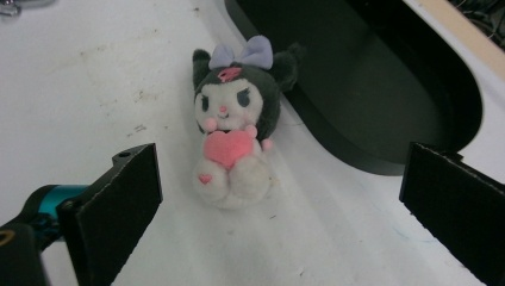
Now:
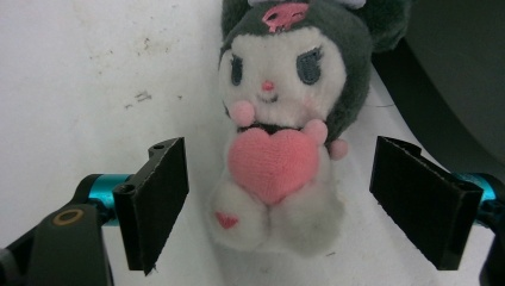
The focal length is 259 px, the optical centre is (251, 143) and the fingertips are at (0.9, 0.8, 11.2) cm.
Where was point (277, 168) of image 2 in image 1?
[230, 146]
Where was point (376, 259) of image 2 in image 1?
[302, 216]
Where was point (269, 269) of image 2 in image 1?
[233, 232]
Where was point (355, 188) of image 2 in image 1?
[284, 175]
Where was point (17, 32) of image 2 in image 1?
[44, 91]
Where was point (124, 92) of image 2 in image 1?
[126, 126]
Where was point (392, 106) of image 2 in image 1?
[302, 124]
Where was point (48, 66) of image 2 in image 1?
[68, 112]
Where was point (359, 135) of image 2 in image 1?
[283, 142]
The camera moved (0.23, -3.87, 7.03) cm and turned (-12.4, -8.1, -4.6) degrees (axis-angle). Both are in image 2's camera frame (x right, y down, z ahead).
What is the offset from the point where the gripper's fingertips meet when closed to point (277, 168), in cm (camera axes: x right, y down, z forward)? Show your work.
Match in image 1: (230, 146)
Lens distortion: small
Without the rotation = (230, 146) rotated by (12.4, 8.1, 4.6) degrees = (269, 89)
Disparity in y = 89 - 168 = -79 px
Pixels from centre = 89 - 143 = -54 px
Depth = (focal length · move down - pixels from centre · move ahead) / disparity = (259 · (-3.87) - (-54) · 7.03) / (-79) = (-1002.33 - (-379.62)) / (-79) = -622.71 / (-79) = 7.9 cm
Right of the camera = (x - centre x) · depth / focal length = (277 - 251) · 7.9 / 259 = 0.8 cm
Down from the camera = (y - centre y) · depth / focal length = (168 - 143) · 7.9 / 259 = 0.8 cm
From the fingertips = (right, down, depth) - fingertips = (0.8, 0.8, 7.9) - (0.9, 0.8, 11.2) = (-0.1, 0.0, -3.3) cm
Is that point where the fingertips would close? maybe
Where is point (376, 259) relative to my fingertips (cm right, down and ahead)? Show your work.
Match in image 1: (302, 216)
Lens distortion: small
Without the rotation = (302, 216) rotated by (12.4, 8.1, 4.6) degrees = (335, 165)
Disparity in y = 165 - 259 = -94 px
Pixels from centre = 165 - 143 = 22 px
Depth = (focal length · move down - pixels from centre · move ahead) / disparity = (259 · (-3.87) - 22 · 7.03) / (-94) = (-1002.33 - 154.66) / (-94) = -1156.99 / (-94) = 12.3 cm
Right of the camera = (x - centre x) · depth / focal length = (376 - 251) · 12.3 / 259 = 5.9 cm
Down from the camera = (y - centre y) · depth / focal length = (259 - 143) · 12.3 / 259 = 5.5 cm
From the fingertips = (right, down, depth) - fingertips = (5.9, 5.5, 12.3) - (0.9, 0.8, 11.2) = (5.0, 4.7, 1.1) cm
Is that point where the fingertips would close? no
